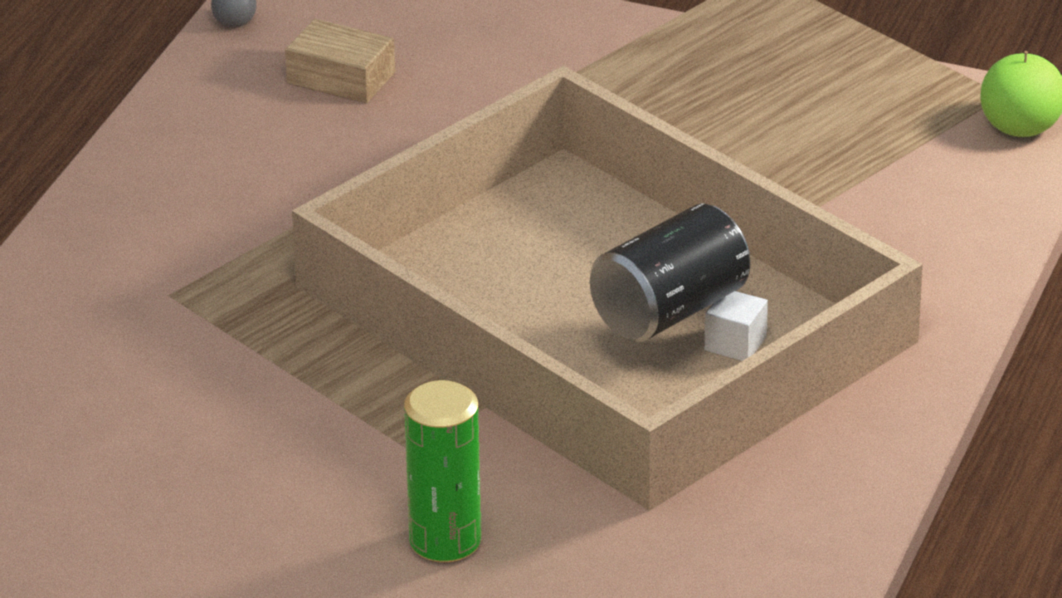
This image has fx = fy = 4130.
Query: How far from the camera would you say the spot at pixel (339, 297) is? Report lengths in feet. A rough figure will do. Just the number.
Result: 11
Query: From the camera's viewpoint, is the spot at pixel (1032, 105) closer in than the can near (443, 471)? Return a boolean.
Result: false
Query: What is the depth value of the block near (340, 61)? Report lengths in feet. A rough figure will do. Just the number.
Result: 12
